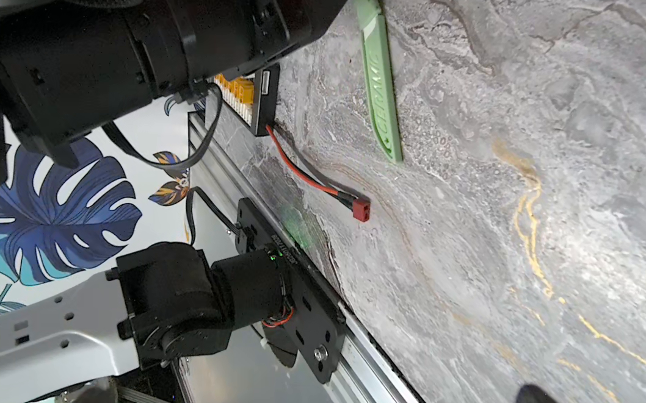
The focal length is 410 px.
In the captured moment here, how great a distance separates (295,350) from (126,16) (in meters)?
0.318

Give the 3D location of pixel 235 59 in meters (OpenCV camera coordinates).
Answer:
(-0.048, -0.072, 0.218)

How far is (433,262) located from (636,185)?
114mm

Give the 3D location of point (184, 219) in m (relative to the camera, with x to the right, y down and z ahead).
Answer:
(-0.228, 0.026, 0.669)

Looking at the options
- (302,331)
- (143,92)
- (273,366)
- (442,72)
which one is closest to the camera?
(143,92)

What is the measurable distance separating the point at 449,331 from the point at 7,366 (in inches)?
11.21

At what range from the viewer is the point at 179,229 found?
2.228ft

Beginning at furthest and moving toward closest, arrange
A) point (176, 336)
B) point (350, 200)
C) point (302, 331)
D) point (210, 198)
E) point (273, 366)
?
point (210, 198), point (273, 366), point (302, 331), point (176, 336), point (350, 200)

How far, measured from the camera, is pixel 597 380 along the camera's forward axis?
0.603ft

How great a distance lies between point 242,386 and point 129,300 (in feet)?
0.927

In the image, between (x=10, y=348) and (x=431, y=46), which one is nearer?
(x=431, y=46)

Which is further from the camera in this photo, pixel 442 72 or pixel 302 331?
pixel 302 331

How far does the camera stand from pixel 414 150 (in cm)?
24.8

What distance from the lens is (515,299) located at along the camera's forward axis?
0.210 m

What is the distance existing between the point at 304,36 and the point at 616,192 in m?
0.152

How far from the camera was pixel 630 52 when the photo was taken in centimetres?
15.3

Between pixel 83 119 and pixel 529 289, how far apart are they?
22.3 centimetres

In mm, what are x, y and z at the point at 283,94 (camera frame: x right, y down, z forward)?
(-37, -91, 368)

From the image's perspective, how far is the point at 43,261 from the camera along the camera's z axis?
0.575 meters

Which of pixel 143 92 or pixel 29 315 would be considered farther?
pixel 29 315

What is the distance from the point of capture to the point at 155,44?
7.37 inches

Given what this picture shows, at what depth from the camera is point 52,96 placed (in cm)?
17.1

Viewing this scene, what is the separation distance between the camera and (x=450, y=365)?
25.3cm
